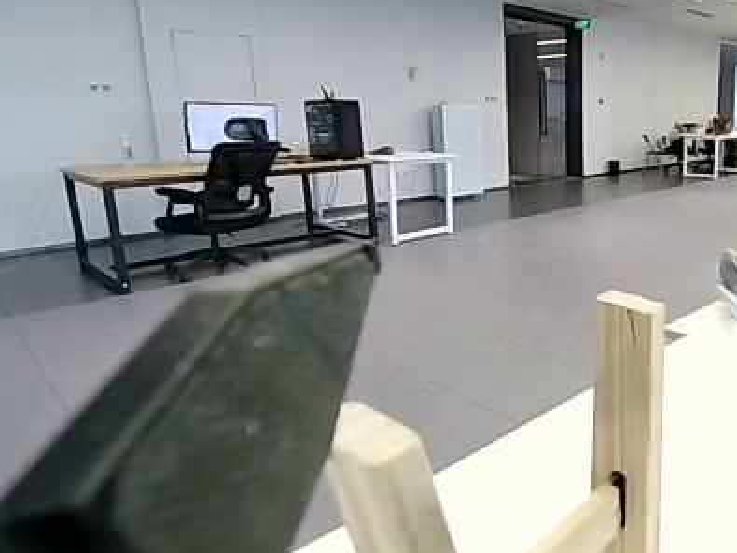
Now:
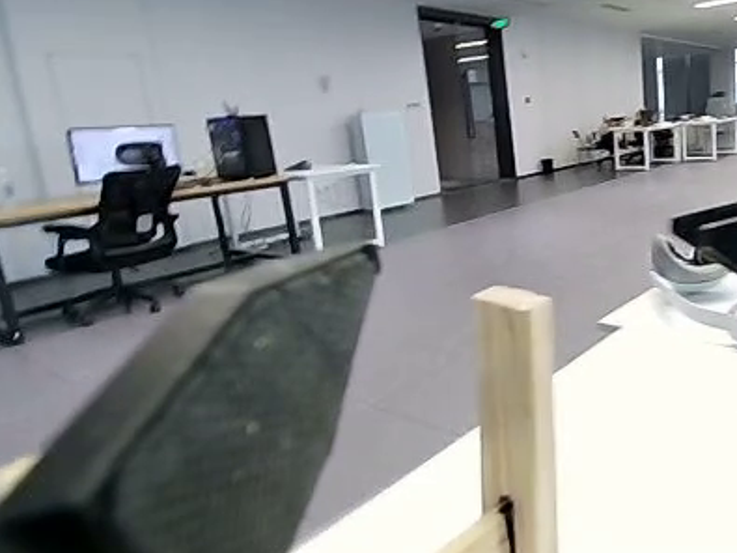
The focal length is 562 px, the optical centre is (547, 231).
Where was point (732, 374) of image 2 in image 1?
out of view
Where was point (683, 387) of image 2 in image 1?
out of view
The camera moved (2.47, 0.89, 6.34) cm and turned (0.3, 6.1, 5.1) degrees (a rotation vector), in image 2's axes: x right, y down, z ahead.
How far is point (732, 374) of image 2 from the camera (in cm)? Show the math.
Same point in image 1: out of view, so can't triangulate
Depth: about 60.8 cm
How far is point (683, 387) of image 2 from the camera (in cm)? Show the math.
Same point in image 1: out of view, so can't triangulate
Depth: about 58.5 cm
